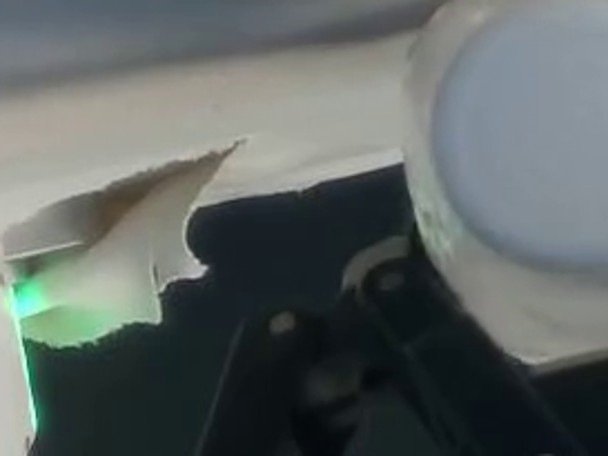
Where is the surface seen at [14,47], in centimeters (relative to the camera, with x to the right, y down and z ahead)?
(-3.8, -2.4, 18.7)

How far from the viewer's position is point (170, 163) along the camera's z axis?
46.2 centimetres

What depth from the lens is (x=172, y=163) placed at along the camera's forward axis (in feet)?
1.523

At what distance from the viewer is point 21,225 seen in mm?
568

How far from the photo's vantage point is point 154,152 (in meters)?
0.404

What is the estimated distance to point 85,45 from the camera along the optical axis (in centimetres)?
19.7

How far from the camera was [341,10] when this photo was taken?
21.4cm

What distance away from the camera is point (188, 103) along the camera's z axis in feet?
0.967

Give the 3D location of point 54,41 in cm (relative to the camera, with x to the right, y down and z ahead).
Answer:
(-3.3, -2.5, 18.8)

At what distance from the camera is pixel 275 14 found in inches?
8.04

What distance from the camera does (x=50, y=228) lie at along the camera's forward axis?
580 millimetres

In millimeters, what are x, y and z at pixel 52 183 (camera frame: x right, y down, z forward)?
(-75, -13, 420)
